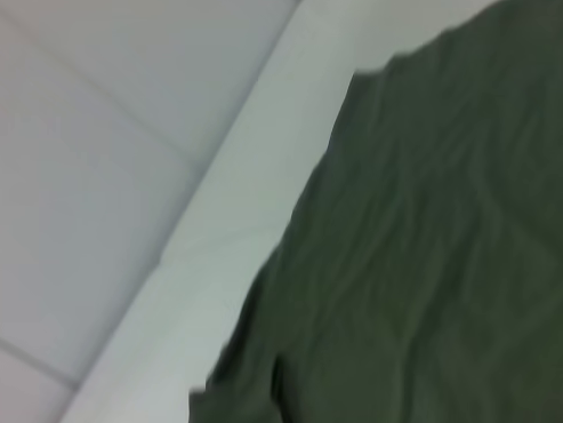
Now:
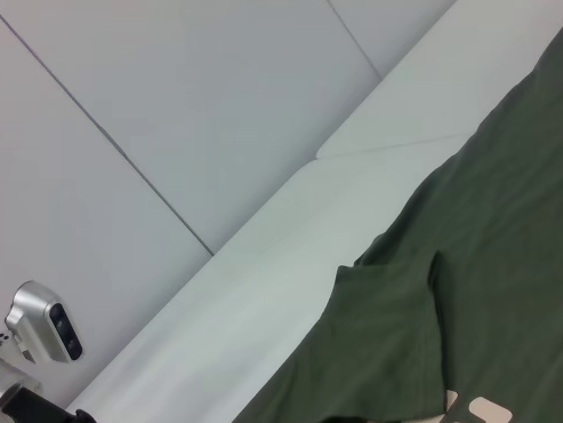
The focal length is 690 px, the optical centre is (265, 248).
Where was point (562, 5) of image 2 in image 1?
[342, 77]
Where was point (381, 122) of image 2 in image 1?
[211, 217]
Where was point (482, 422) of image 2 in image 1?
out of view
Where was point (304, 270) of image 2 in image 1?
[163, 395]
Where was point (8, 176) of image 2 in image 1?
out of view
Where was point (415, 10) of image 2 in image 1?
[220, 99]
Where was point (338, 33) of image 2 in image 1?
[151, 137]
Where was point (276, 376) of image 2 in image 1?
out of view
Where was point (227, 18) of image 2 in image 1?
[33, 150]
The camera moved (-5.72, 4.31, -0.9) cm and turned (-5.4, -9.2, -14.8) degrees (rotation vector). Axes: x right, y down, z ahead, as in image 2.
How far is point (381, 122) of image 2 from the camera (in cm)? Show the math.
Same point in image 1: (211, 217)
Lens distortion: small
With the camera's turn undone = (211, 217) rotated by (5.4, 9.2, 14.8) degrees = (339, 153)
Parallax in x = 339 - 381 = -42 px
Pixels from centre = 339 - 265 = 74 px
Depth = (focal length * move right - pixels from centre * move ahead) / parallax = (690 * (-5.72) - 74 * (-0.9)) / (-42) = (-3946.8 - (-66.6)) / (-42) = -3880.2 / (-42) = 92.4 cm
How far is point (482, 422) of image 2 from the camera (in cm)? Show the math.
Same point in image 1: out of view, so can't triangulate
Depth ~ 39.4 cm
